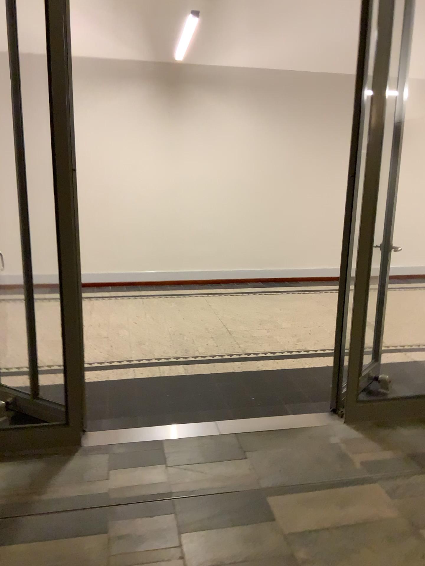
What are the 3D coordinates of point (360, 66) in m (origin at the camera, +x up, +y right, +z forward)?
(1.20, 0.85, 2.69)

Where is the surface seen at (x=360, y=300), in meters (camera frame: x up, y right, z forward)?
(-0.15, 0.93, 2.94)

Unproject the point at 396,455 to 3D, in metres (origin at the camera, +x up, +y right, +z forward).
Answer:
(-1.02, 1.05, 2.69)

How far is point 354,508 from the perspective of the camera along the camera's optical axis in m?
2.26

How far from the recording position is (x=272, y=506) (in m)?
2.25

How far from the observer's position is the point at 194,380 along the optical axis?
360 cm

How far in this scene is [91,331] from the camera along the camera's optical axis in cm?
449

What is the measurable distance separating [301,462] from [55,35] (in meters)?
2.65

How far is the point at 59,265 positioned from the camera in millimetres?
2502

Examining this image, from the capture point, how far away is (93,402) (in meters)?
3.17

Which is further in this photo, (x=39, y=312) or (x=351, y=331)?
(x=39, y=312)

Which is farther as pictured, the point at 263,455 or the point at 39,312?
the point at 39,312

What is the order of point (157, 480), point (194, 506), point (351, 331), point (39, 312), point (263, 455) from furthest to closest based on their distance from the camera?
1. point (39, 312)
2. point (351, 331)
3. point (263, 455)
4. point (157, 480)
5. point (194, 506)

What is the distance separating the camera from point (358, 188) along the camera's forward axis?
2.82m

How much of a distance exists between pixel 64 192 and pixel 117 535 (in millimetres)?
1648

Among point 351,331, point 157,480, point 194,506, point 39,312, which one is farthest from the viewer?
point 39,312

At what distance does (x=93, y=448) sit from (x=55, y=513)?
51cm

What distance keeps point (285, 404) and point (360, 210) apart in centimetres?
141

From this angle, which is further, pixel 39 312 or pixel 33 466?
pixel 39 312

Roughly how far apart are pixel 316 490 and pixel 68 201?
196cm

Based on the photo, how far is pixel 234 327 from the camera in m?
4.80

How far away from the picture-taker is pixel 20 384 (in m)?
3.42

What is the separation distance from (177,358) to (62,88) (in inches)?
92.1
